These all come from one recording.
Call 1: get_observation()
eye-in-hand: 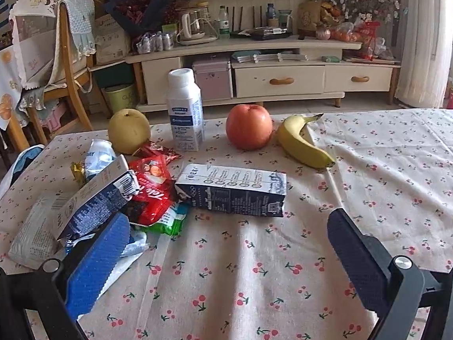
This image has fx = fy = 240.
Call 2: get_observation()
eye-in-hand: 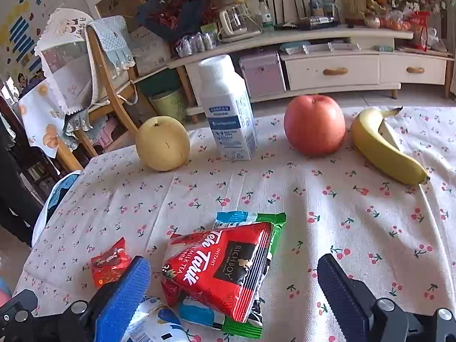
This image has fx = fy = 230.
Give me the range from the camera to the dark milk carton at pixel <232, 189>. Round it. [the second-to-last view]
27 cm
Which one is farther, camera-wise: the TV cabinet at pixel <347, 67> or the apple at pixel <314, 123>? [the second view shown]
The TV cabinet
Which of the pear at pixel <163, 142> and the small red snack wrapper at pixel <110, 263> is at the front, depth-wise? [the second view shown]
The small red snack wrapper
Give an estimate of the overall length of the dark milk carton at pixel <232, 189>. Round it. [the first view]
13 cm
